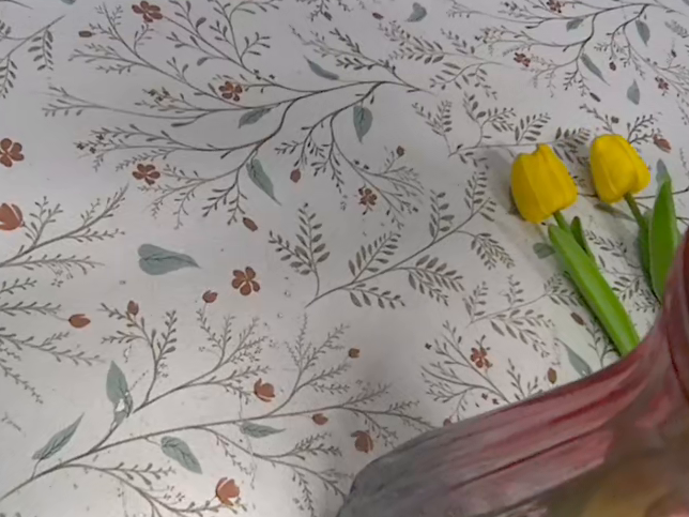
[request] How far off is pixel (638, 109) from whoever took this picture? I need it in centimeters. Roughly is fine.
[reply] ~62 cm
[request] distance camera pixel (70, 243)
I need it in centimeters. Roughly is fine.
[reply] ~35 cm
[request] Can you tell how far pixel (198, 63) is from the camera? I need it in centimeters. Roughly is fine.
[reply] ~45 cm
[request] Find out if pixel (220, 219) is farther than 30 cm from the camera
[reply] yes
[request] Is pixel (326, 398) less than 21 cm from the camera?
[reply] no
